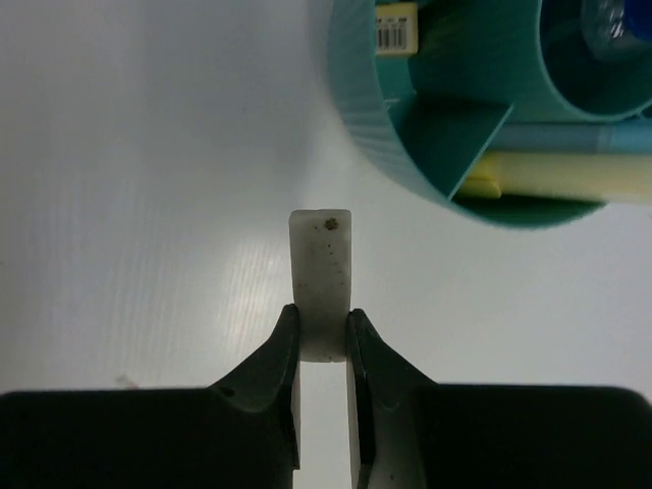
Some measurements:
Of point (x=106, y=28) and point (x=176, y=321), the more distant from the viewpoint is point (x=176, y=321).
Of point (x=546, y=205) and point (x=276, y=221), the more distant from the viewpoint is point (x=276, y=221).
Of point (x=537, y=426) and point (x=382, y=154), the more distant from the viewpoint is point (x=382, y=154).
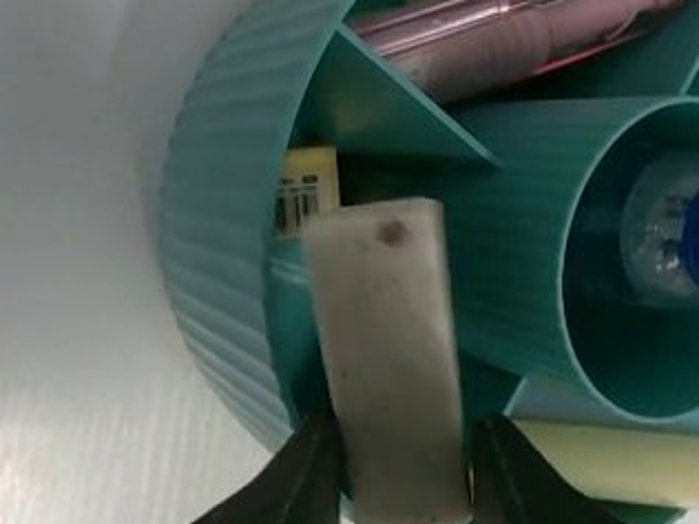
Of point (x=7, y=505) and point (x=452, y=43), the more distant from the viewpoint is point (x=7, y=505).
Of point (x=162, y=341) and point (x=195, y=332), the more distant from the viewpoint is point (x=162, y=341).
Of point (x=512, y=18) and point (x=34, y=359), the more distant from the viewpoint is point (x=34, y=359).
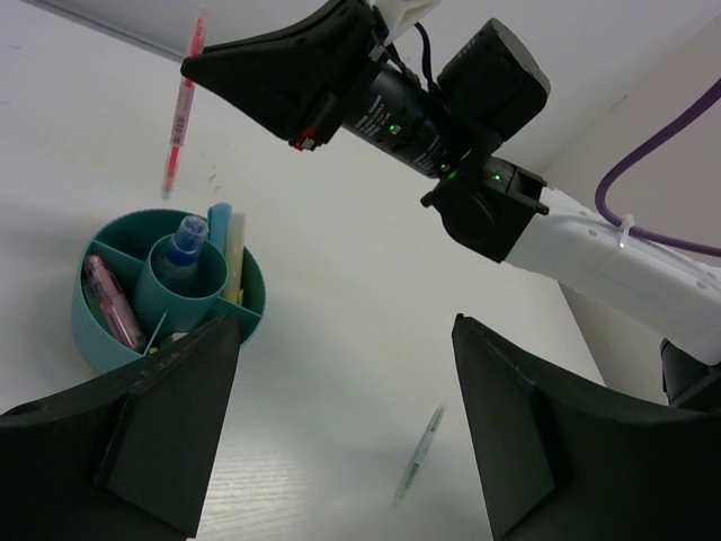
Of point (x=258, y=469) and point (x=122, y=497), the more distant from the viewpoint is point (x=258, y=469).
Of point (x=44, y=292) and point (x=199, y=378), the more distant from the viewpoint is point (x=44, y=292).
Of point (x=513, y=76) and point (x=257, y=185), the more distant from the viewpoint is point (x=257, y=185).
